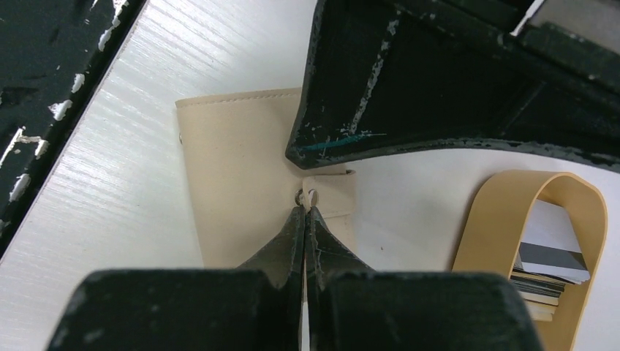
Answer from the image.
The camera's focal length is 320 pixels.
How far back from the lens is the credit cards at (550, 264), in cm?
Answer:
20.6 cm.
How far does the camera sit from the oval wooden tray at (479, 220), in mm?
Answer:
212 mm.
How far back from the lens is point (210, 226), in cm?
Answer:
14.6 cm.
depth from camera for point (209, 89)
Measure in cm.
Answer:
14.7 cm.
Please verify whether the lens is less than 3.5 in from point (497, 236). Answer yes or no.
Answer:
No.
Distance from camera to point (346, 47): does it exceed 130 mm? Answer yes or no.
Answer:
No.
